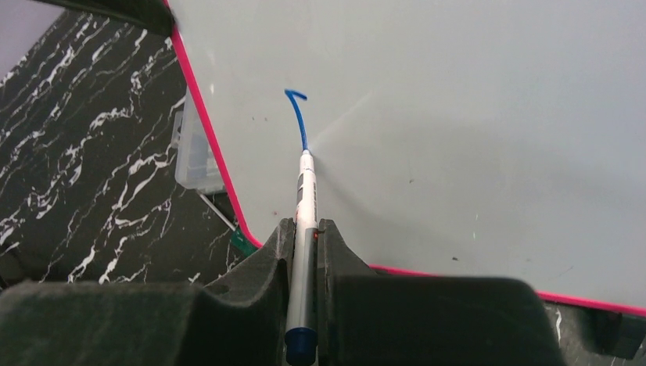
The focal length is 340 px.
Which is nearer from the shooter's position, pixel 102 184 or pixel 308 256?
pixel 308 256

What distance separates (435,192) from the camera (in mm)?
194

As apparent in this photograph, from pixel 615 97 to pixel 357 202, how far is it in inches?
5.32

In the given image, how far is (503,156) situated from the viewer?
0.548 feet

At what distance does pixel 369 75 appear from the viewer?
0.536ft

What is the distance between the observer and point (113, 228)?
36.4 centimetres

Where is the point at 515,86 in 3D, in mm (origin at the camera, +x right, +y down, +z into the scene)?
(83, -42, 145)

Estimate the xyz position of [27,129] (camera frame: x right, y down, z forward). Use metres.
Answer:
(-0.408, -0.074, 0.468)

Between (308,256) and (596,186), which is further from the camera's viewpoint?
(596,186)

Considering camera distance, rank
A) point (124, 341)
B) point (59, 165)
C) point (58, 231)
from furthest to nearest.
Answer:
point (59, 165), point (58, 231), point (124, 341)

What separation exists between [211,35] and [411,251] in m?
0.18

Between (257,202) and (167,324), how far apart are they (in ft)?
0.70

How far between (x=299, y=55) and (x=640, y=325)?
245 millimetres

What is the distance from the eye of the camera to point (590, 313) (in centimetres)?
22.2

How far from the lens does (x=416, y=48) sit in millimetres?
149

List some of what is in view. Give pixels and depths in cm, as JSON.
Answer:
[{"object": "thin white marker", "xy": [305, 195], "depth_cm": 16.1}]

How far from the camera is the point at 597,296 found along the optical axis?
0.20 metres

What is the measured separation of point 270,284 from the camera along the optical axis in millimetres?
78
